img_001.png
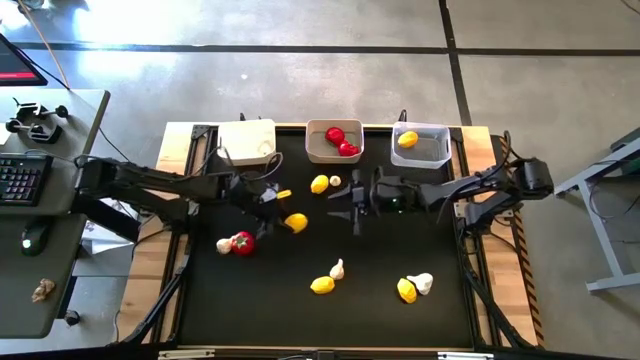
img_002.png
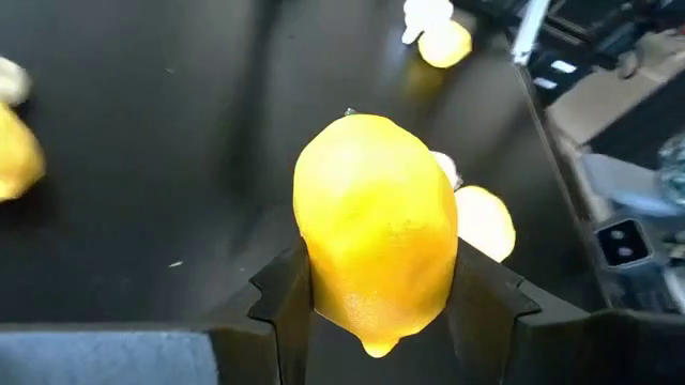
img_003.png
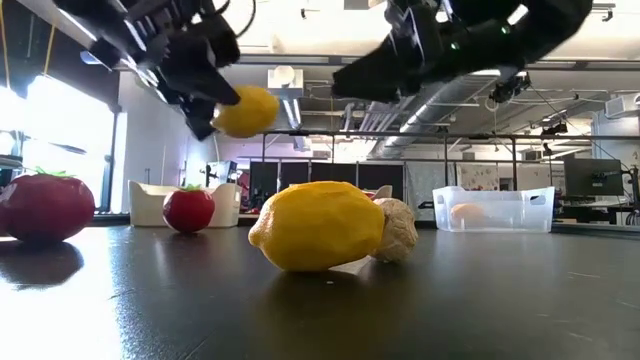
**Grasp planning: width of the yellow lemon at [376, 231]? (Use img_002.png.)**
4.1 cm

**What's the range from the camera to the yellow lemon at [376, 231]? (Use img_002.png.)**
8.6 cm

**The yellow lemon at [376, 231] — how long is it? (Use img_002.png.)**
6.4 cm

